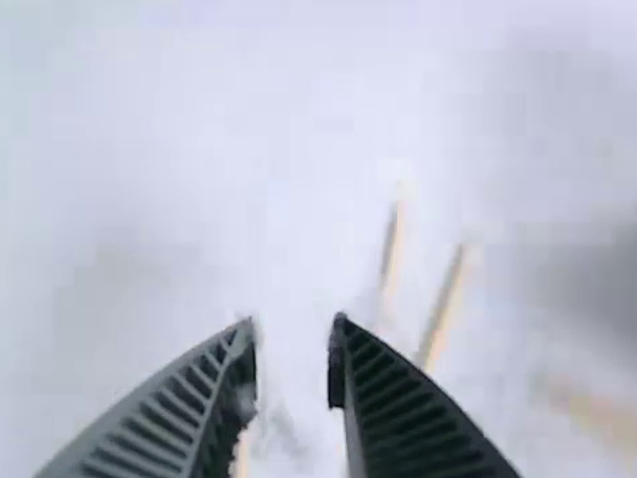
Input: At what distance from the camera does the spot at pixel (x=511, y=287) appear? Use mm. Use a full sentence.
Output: The range from the camera to the spot at pixel (x=511, y=287) is 298 mm.
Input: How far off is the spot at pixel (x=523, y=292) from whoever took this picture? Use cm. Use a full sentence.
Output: The depth of the spot at pixel (x=523, y=292) is 29.6 cm.
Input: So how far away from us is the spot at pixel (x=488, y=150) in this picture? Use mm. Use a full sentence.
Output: From where the picture was taken, the spot at pixel (x=488, y=150) is about 331 mm away.
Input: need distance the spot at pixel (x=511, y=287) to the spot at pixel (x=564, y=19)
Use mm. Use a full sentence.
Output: As the crow flies, the spot at pixel (x=511, y=287) to the spot at pixel (x=564, y=19) is 174 mm.
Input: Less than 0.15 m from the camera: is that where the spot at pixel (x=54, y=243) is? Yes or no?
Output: no
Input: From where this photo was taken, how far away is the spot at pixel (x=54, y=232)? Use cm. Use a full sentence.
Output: Measured from the camera, the spot at pixel (x=54, y=232) is 37.2 cm away.
